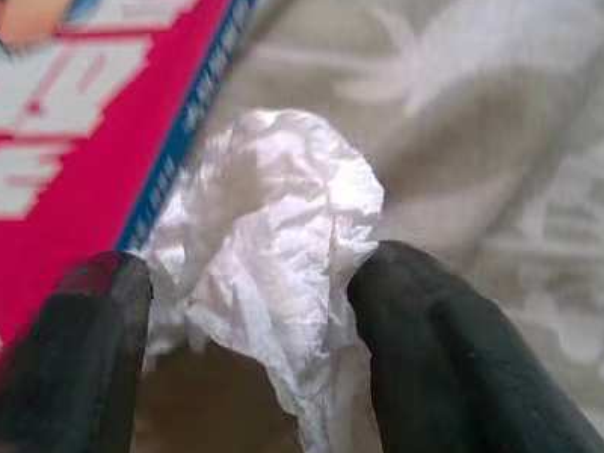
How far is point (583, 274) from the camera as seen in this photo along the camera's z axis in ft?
0.431

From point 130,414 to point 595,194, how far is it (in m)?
0.103

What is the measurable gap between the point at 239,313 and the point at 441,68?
66 mm

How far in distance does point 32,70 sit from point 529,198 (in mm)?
102

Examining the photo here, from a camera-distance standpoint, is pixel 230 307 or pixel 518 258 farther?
pixel 518 258

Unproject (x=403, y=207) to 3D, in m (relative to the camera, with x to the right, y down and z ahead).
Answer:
(0.019, -0.003, 0.119)

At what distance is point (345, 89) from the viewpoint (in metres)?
0.123

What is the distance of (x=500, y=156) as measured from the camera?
0.419ft

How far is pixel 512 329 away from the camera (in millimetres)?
74

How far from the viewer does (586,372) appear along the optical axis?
130mm

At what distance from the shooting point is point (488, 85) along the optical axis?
12.8 centimetres

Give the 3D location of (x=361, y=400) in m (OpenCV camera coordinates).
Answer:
(0.009, 0.029, 0.100)

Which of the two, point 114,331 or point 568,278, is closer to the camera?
point 114,331

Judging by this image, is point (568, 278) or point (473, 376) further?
point (568, 278)

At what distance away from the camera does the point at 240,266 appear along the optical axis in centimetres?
10.5

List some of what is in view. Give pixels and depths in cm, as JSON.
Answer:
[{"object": "crumpled white tissue", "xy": [271, 228], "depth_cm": 10.8}]

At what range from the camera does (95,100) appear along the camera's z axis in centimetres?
11.1

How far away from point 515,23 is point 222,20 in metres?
0.060
